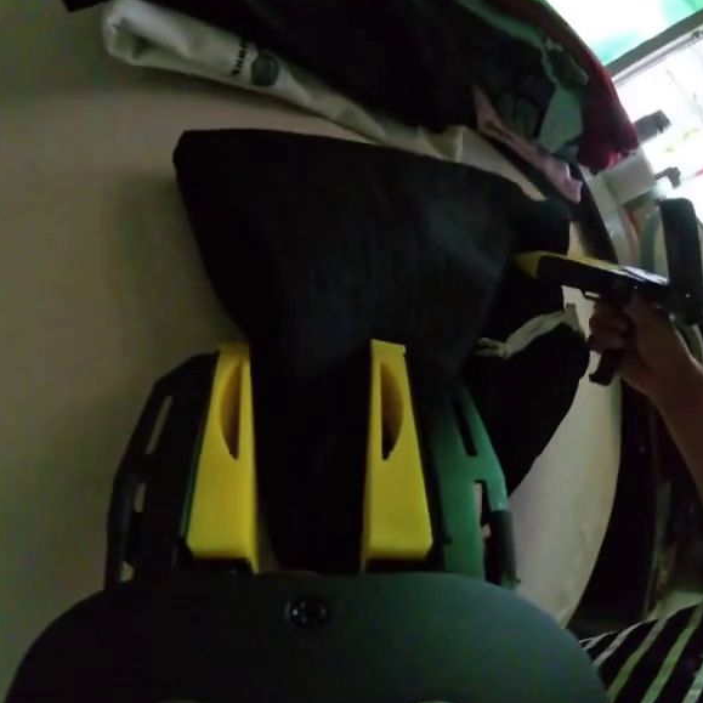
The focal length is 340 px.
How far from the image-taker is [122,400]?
19.2 cm

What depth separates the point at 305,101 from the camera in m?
0.31

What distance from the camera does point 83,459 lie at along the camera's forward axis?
17.0 cm

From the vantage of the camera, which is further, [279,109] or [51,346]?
[279,109]

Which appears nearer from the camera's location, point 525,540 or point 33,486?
point 33,486

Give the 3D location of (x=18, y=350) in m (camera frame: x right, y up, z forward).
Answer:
(-0.215, 0.000, 0.156)

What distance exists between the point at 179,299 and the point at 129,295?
0.04 metres

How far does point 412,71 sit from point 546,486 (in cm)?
59.2

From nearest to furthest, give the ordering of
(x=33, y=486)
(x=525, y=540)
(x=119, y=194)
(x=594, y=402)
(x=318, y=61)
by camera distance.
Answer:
1. (x=33, y=486)
2. (x=119, y=194)
3. (x=318, y=61)
4. (x=525, y=540)
5. (x=594, y=402)

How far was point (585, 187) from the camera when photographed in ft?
2.38

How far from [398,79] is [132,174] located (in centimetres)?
32.4

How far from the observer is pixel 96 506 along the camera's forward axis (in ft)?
0.55

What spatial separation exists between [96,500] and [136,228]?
19.6cm

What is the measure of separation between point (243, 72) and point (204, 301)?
23.0 centimetres

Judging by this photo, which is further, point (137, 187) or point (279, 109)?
point (279, 109)

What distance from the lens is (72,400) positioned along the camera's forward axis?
0.17 meters

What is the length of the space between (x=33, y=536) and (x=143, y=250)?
0.709ft

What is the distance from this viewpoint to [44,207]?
6.84 inches

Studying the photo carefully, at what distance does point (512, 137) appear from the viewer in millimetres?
556

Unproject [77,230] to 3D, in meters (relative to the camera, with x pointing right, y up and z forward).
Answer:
(-0.197, 0.089, 0.187)

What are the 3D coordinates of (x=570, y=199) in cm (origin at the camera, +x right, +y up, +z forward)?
(54.8, 36.7, 70.9)

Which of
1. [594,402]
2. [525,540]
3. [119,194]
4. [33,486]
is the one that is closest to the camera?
[33,486]

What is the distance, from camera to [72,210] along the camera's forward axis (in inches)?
7.33
